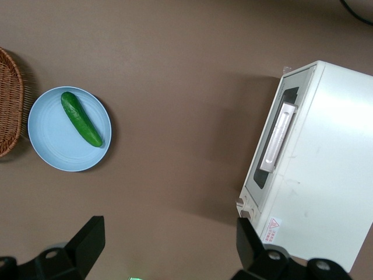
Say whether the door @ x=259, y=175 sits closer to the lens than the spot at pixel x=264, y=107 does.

yes

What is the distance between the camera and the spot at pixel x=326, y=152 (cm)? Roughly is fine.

Roughly 40 cm from the viewpoint.

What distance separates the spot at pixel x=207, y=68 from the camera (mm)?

Somewhere near 589 mm.

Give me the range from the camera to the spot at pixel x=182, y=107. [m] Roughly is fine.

I'd estimate 0.60 m.

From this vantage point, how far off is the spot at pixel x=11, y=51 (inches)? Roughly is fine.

Roughly 23 in from the viewpoint.

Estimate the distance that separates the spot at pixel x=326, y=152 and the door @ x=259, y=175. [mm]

approx 144 mm

